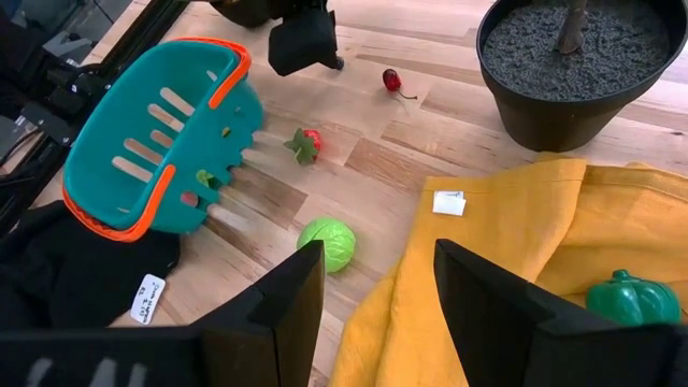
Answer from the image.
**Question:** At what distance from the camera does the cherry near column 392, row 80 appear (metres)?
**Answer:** Maybe 0.379 metres.

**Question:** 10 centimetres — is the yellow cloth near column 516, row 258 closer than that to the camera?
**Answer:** no

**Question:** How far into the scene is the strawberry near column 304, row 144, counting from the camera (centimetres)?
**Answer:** I'd estimate 36.5 centimetres.

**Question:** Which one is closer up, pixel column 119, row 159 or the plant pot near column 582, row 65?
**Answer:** The plant pot near column 582, row 65 is in front.

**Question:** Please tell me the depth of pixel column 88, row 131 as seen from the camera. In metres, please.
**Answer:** I'd estimate 0.398 metres.

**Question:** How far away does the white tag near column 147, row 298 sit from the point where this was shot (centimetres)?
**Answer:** Maybe 39.0 centimetres.

